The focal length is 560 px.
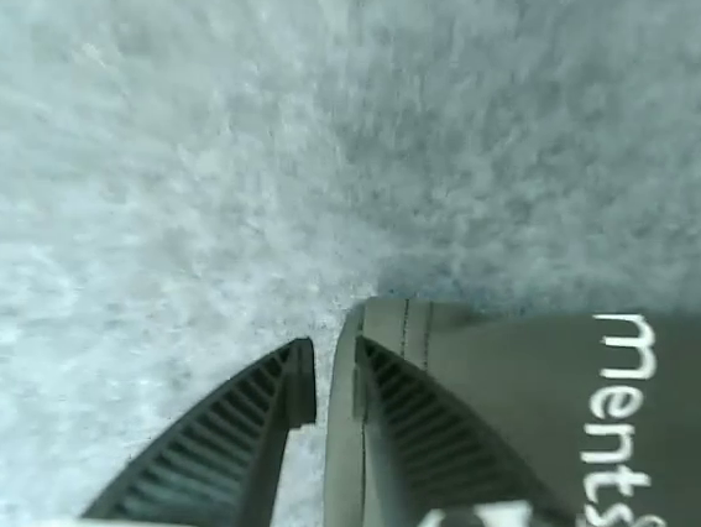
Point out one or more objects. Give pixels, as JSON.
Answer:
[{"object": "shirt", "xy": [508, 372]}]

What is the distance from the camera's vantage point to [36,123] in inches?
6.28

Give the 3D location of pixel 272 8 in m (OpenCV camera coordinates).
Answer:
(-0.021, -0.068, 0.149)

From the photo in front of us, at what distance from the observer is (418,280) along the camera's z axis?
0.165 metres

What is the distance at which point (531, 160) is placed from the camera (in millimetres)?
156

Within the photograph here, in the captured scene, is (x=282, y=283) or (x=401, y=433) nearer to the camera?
(x=401, y=433)

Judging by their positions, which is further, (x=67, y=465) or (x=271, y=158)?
(x=67, y=465)

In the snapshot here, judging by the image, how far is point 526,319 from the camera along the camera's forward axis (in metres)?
0.161

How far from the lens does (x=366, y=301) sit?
6.52 inches

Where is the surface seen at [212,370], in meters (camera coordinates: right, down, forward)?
(-0.043, 0.033, 0.175)

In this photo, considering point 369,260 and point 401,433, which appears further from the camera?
point 369,260

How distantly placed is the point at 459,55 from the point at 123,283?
0.387 feet

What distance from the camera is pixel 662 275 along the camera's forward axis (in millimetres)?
162

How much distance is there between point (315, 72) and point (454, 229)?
58 mm

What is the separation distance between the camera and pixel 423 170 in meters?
0.157

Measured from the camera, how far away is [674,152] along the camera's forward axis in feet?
0.505

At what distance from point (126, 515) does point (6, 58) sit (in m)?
0.136

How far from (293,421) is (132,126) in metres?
0.095
